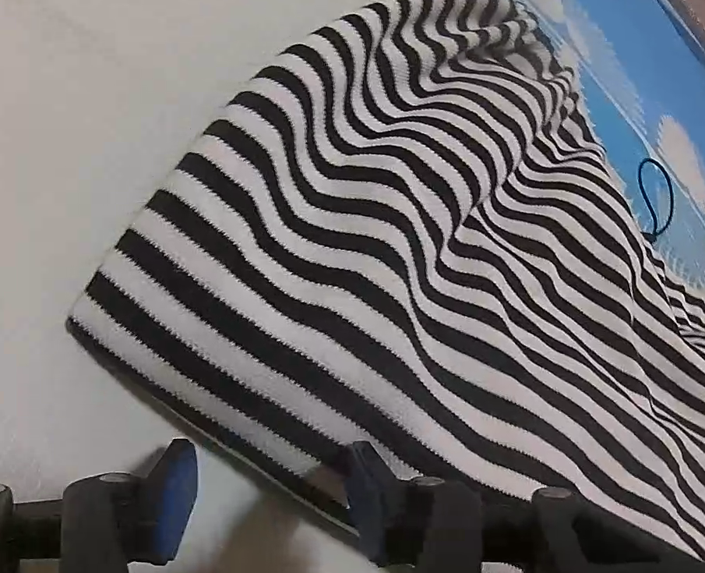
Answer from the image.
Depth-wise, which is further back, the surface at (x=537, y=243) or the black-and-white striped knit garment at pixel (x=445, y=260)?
surface at (x=537, y=243)

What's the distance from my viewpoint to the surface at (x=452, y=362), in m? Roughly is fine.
0.20

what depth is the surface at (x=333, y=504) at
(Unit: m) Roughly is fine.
0.17

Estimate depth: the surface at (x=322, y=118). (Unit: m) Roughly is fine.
0.21

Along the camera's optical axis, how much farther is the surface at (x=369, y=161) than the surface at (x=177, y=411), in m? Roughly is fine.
0.05

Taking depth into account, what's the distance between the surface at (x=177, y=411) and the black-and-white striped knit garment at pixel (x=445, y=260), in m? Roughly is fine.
0.11

